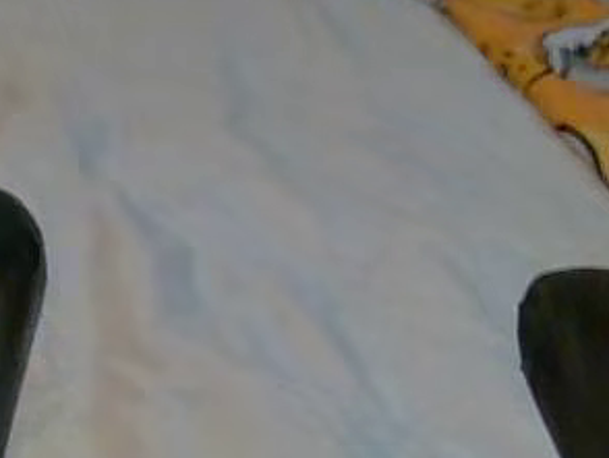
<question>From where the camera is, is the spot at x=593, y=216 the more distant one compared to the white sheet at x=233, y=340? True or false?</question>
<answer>True</answer>
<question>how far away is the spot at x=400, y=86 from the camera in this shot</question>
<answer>74.4cm</answer>
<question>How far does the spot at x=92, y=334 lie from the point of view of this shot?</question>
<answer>39.9cm</answer>
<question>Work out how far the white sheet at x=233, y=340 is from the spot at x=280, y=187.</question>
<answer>16.8cm</answer>
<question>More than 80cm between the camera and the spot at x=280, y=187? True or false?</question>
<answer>False</answer>
